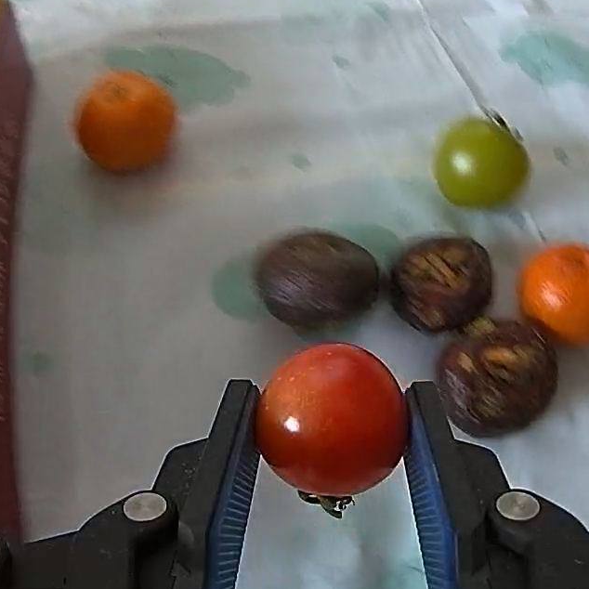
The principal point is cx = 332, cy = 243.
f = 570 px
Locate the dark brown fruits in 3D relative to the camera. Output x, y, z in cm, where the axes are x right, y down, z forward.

(3.6, 1.0, 18.3)

